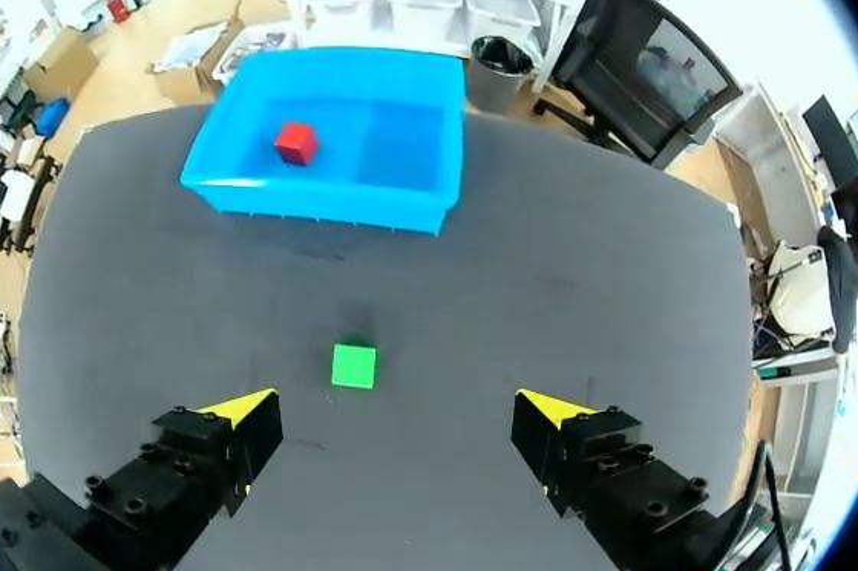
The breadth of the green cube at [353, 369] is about 3 cm.
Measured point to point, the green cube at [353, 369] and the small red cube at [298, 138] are 20 cm apart.
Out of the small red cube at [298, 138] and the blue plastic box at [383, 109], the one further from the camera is the blue plastic box.
